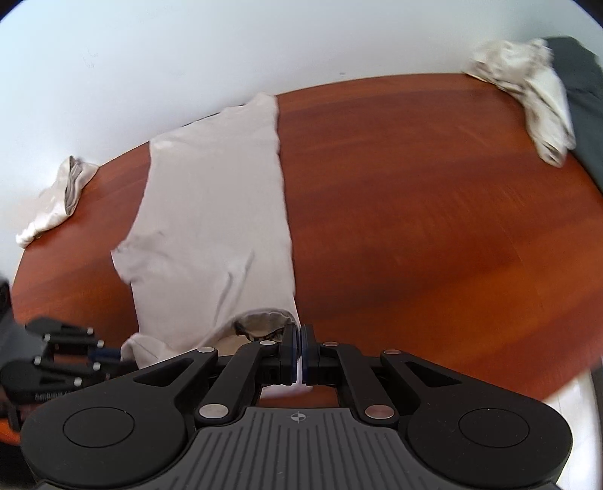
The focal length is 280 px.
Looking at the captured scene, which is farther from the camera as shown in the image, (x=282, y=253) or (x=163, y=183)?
(x=163, y=183)

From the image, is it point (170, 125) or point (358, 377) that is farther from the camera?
point (170, 125)

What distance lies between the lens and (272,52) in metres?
0.488

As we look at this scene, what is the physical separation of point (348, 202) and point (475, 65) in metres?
0.595

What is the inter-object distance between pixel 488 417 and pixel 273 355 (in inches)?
2.99

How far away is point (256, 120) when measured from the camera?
1.685 feet

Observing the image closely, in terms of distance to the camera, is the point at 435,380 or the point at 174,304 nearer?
the point at 435,380

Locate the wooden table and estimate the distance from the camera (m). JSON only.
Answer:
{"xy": [415, 226], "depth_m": 0.332}

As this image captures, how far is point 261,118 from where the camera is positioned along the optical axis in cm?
51.2

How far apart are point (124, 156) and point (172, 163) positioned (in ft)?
0.797

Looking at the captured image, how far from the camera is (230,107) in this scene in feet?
1.858

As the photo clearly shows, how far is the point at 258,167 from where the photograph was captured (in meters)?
0.436

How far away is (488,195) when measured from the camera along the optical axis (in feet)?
1.091

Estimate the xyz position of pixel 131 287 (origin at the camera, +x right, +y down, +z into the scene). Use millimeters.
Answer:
(-237, 33, 354)

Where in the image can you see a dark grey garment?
(580, 94)

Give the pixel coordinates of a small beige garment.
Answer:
(57, 200)

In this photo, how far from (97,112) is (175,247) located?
490mm

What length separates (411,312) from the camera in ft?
0.921

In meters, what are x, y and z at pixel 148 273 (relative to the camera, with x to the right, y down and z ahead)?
(-0.212, 0.014, 0.365)

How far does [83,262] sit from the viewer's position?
439mm
